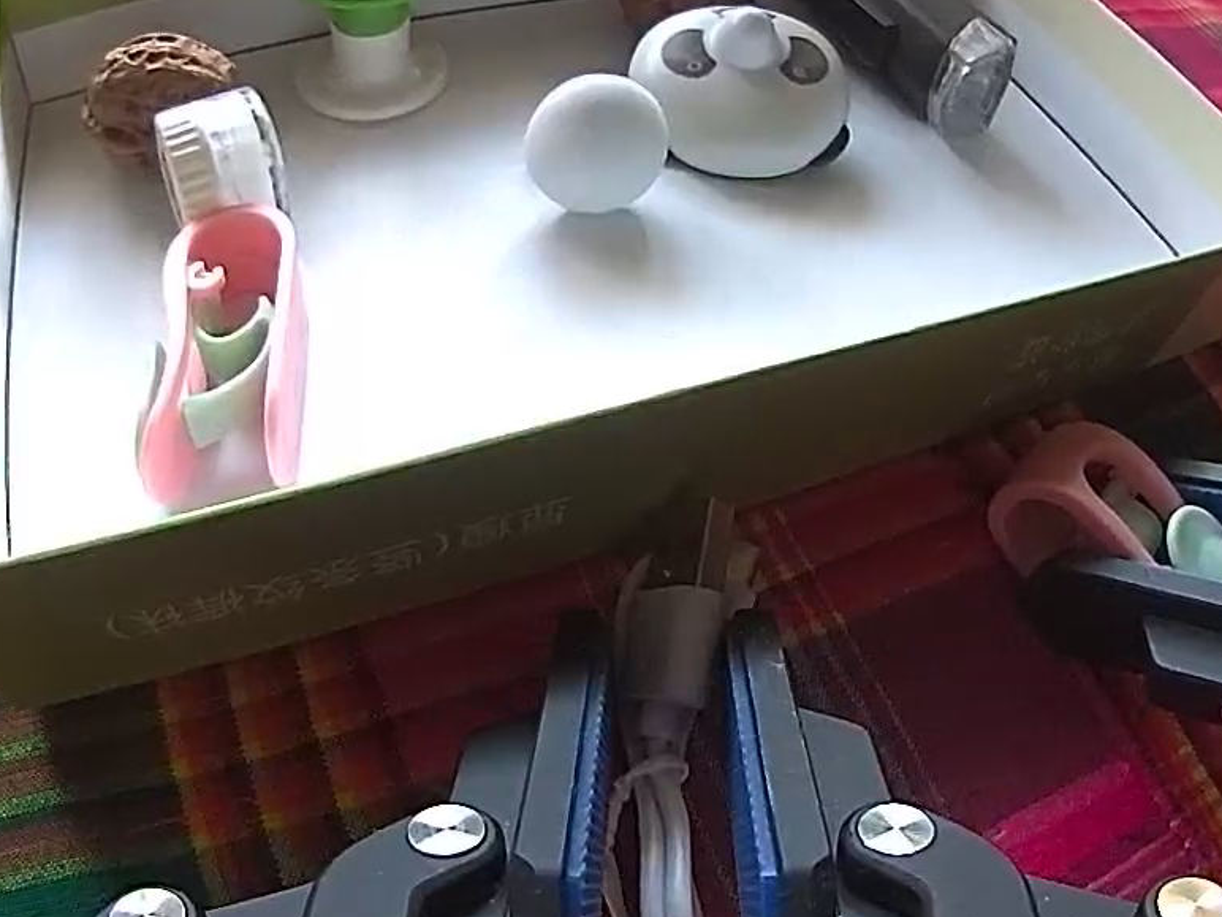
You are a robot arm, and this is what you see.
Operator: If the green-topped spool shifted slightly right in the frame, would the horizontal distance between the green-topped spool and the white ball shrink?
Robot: Yes.
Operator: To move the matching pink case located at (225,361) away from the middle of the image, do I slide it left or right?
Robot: Left.
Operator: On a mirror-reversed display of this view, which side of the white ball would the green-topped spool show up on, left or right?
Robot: Right.
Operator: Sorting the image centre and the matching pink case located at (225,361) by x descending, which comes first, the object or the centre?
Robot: The centre.
